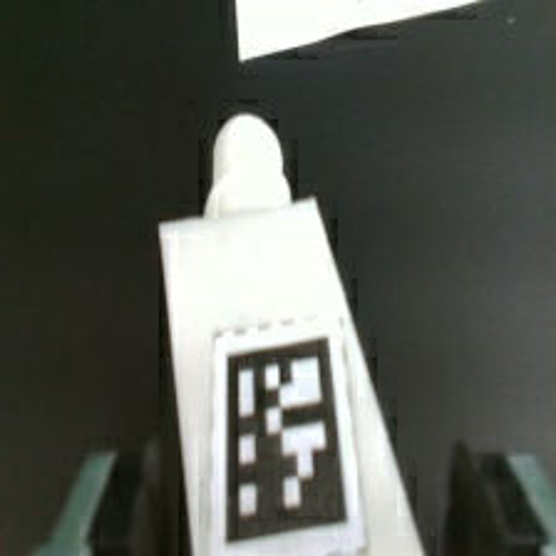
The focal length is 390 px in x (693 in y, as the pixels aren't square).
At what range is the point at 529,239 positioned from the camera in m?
0.122

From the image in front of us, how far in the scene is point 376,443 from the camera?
6.7 centimetres

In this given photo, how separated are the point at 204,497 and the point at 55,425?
7.0cm

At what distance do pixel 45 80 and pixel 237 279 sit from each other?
13.8 centimetres

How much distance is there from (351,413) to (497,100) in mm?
112

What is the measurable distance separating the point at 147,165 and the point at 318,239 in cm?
8.8

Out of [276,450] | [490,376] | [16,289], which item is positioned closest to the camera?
[276,450]

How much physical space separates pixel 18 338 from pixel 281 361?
97mm

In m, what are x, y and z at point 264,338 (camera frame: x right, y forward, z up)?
(-0.003, 0.076, -0.007)

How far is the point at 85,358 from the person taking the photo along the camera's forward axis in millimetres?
120

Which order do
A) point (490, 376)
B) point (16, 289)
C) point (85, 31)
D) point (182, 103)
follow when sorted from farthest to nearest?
point (85, 31) → point (182, 103) → point (16, 289) → point (490, 376)

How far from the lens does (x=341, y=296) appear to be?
7.8cm

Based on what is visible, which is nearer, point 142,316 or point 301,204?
point 301,204

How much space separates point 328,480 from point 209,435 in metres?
0.021

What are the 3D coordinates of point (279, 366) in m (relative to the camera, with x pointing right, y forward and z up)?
(-0.001, 0.073, -0.010)

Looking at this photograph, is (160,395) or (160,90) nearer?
(160,395)

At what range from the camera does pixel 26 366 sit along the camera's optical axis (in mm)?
121

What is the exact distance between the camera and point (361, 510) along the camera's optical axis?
0.063m

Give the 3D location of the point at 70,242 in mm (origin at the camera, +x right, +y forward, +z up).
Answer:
(-73, 137, 6)

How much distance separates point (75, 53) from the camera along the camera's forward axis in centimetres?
17.6

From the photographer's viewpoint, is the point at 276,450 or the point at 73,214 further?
the point at 73,214

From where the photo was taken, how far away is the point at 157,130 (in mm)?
153

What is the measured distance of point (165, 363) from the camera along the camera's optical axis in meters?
0.117
